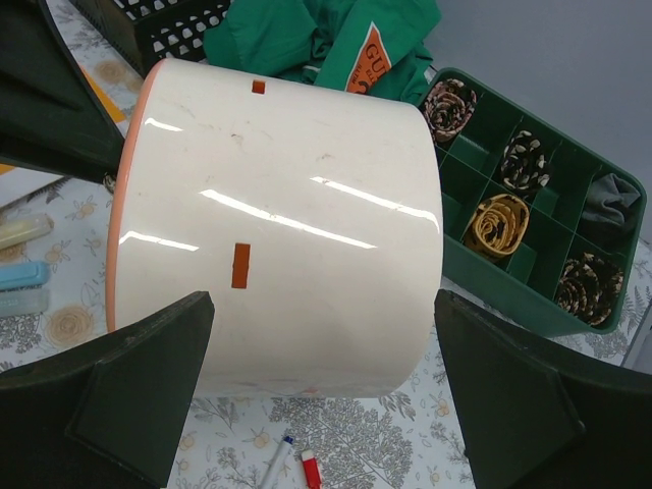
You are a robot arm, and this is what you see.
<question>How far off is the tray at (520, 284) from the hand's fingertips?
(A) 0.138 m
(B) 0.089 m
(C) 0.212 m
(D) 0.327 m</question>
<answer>(D) 0.327 m</answer>
